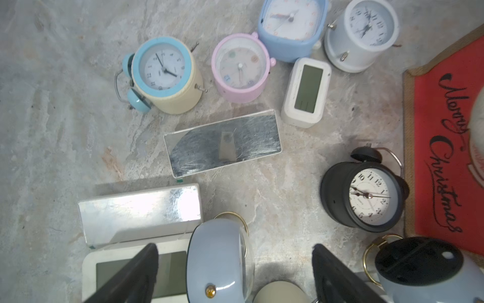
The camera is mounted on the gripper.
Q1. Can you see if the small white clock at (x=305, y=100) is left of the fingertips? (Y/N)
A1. N.

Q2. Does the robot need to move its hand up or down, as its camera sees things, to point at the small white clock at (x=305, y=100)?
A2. Up.

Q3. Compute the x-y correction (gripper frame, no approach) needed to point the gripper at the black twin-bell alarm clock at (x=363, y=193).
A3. Right 16.1cm, down 5.2cm.

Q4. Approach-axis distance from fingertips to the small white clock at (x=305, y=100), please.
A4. 18.4cm.

